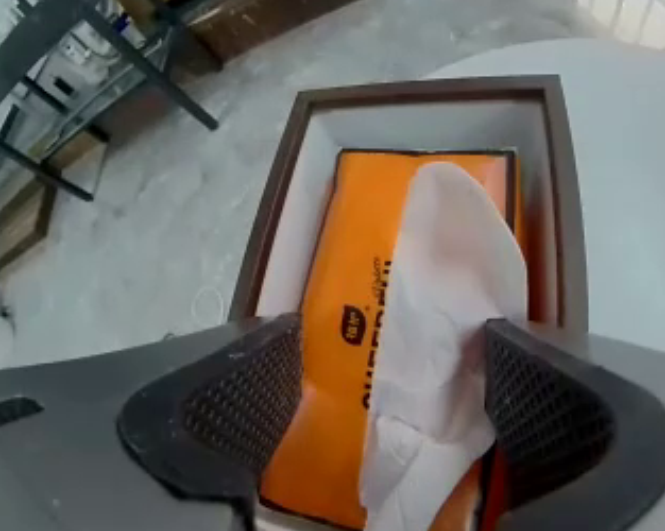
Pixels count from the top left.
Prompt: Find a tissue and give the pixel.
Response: x=438, y=255

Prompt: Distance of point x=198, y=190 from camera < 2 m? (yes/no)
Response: Yes

